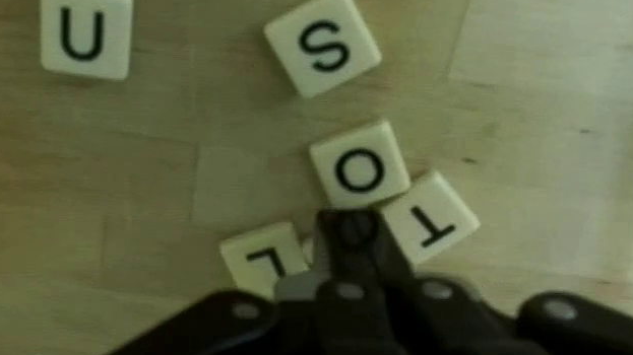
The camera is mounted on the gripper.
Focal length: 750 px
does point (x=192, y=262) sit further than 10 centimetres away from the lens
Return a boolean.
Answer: True
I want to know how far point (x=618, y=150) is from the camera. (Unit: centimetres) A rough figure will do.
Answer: About 18 centimetres.
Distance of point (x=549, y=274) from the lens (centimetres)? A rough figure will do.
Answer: About 19 centimetres.
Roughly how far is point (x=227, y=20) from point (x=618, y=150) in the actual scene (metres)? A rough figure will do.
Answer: About 0.09 metres.
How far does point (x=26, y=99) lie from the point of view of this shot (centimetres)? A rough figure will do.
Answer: About 16 centimetres.
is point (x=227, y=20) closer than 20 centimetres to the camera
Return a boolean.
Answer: True
